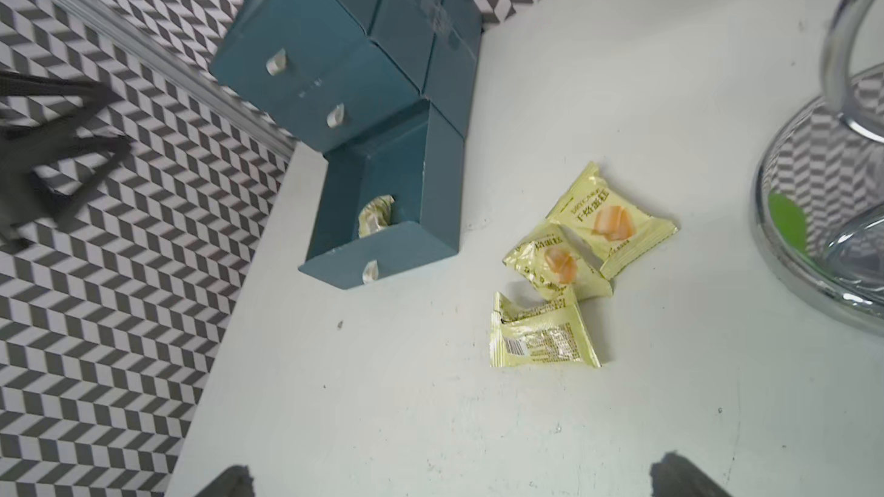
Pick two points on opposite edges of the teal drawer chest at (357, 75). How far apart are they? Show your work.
Real span ≈ 29.8 cm
Opposite edges: (269, 115), (481, 20)
Span in the image = √((481 - 269)² + (115 - 20)²) = 232 px
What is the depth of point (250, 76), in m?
0.438
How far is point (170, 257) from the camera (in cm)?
73.4
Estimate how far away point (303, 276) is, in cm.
58.5
